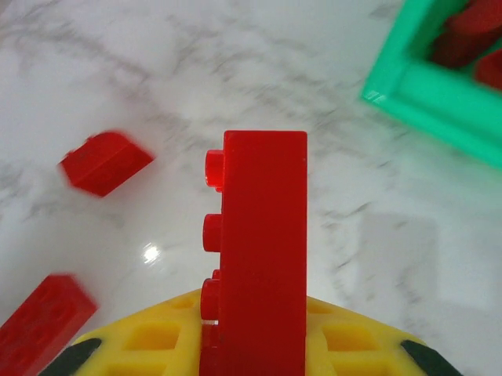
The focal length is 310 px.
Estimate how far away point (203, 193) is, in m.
0.202
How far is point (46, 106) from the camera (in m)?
0.241
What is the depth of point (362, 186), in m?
0.186
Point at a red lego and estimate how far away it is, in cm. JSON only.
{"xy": [108, 158], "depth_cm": 18.4}
